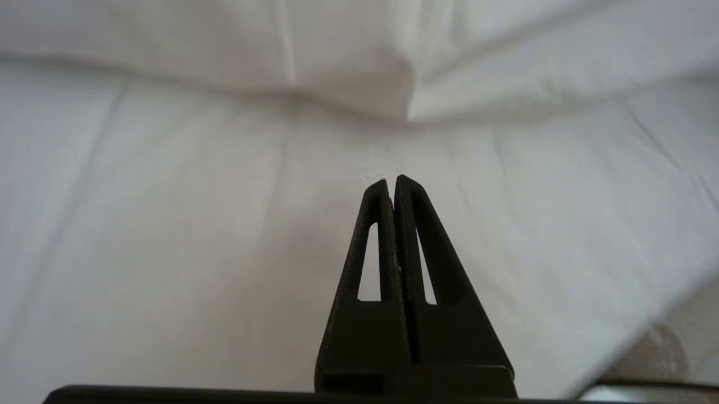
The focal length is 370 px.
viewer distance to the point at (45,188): 0.19 m
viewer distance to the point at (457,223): 0.17 m
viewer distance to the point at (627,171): 0.18 m
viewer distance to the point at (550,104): 0.17 m
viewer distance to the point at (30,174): 0.19 m
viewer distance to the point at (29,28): 0.17 m
